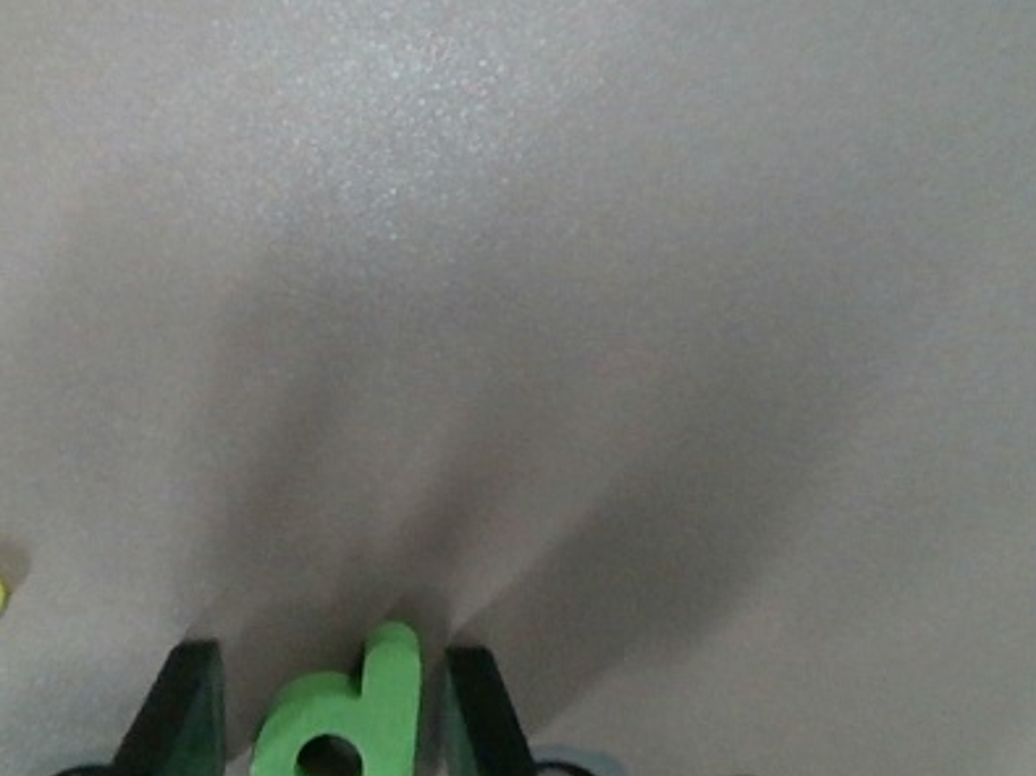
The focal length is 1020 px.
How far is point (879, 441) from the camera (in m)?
0.149
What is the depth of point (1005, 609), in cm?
15.1
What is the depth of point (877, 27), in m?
0.144
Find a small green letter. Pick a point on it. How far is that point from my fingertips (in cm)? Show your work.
Where the fingertips would meet: pixel (331, 699), depth: about 16.4 cm
Small green letter: pixel (337, 737), depth: about 15.6 cm
Ahead = object depth - fingertip depth = 15.6 - 16.4 = -0.8 cm
Right of the fingertips: about 0.1 cm
Down from the fingertips: about 0.3 cm
Total distance = sqrt(ahead^2 + right^2 + down^2) = sqrt((-0.8)^2 + 0.1^2 + 0.3^2) = 0.9 cm
